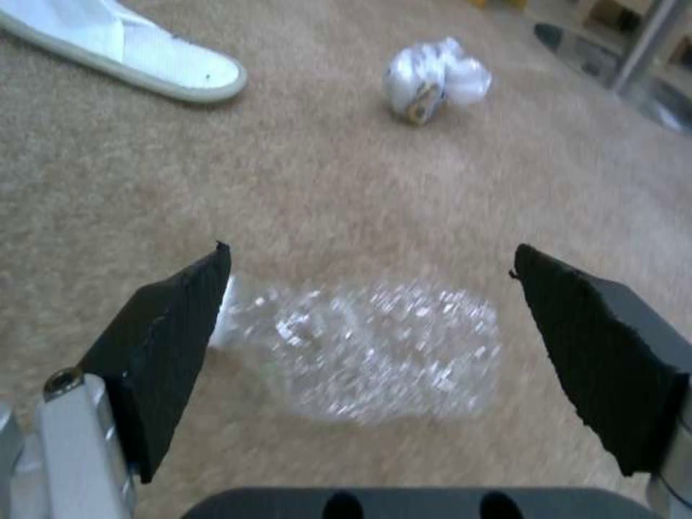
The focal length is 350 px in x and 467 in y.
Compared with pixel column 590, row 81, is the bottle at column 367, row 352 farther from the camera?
nope
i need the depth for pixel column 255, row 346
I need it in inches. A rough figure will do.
9 inches
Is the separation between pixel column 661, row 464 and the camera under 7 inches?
yep
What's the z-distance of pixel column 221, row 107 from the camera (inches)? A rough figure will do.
15 inches
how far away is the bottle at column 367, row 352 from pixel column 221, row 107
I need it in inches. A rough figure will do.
11 inches
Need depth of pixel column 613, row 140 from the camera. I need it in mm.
665 millimeters
